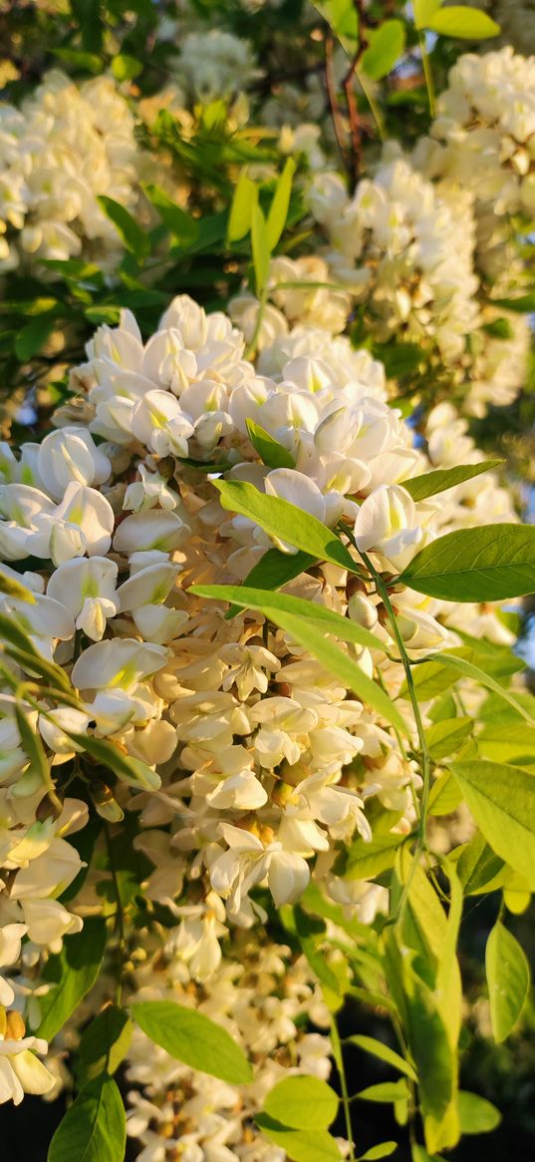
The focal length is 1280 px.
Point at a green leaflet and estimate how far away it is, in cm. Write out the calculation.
Location: (317, 643)
Edges: (194, 585), (407, 727)
Span in the image = sqrt((407 - 194)**2 + (727 - 585)**2) = 256 px
Actual span ~ 4.0 cm
Distance from the camera = focal length * actual span / span in the image = 1280 * 4.0 / 256 = 20.0 cm
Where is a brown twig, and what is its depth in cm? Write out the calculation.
Location: (336, 104)
Edges: (328, 33), (350, 177)
Span in the image = sqrt((350 - 328)**2 + (177 - 33)**2) = 146 px
Actual span ~ 4.9 cm
Distance from the camera = focal length * actual span / span in the image = 1280 * 4.9 / 146 = 43.0 cm
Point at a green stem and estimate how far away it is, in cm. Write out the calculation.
Location: (419, 726)
Edges: (367, 556), (401, 911)
Span in the image = sqrt((401 - 367)**2 + (911 - 556)**2) = 357 px
Actual span ~ 6.0 cm
Distance from the camera = focal length * actual span / span in the image = 1280 * 6.0 / 357 = 21.5 cm
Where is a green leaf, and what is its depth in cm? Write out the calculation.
Location: (291, 607)
Edges: (194, 584), (380, 638)
Span in the image = sqrt((380 - 194)**2 + (638 - 584)**2) = 194 px
Actual span ~ 3.2 cm
Distance from the camera = focal length * actual span / span in the image = 1280 * 3.2 / 194 = 21.1 cm
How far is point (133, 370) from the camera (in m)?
0.28
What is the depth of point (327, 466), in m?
0.24
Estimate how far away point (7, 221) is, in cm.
37.5
